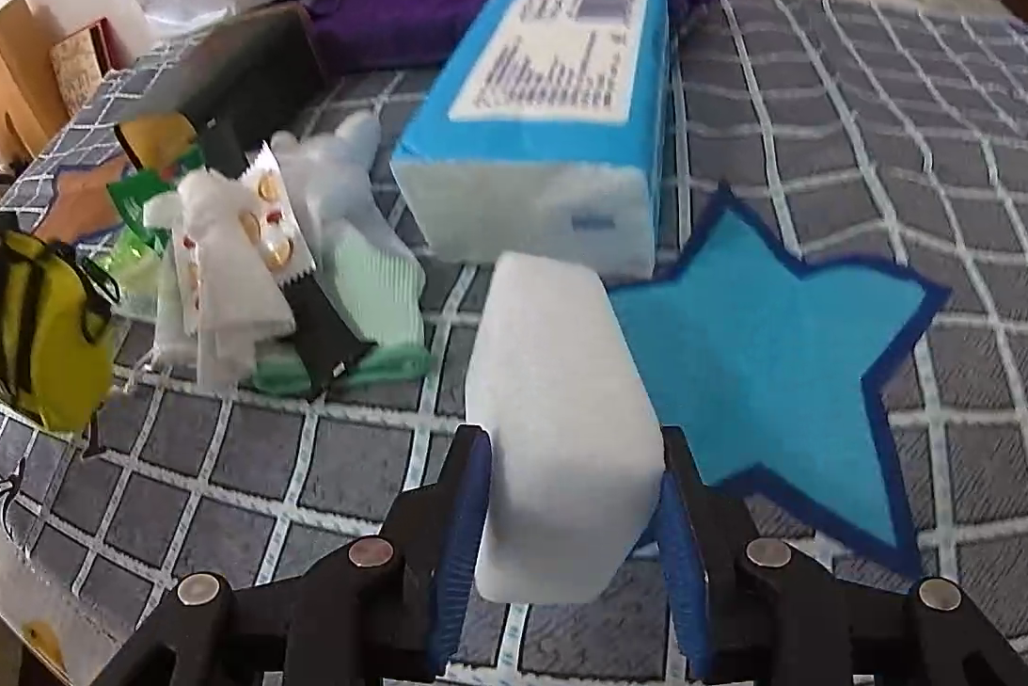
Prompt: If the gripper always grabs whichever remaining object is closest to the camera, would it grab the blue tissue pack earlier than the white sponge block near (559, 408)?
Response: no

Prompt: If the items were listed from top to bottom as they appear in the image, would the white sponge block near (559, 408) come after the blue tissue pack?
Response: yes

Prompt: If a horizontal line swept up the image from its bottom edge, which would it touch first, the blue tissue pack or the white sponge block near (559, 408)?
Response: the white sponge block

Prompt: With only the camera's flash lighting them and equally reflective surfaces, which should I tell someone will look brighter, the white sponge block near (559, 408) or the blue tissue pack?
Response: the white sponge block

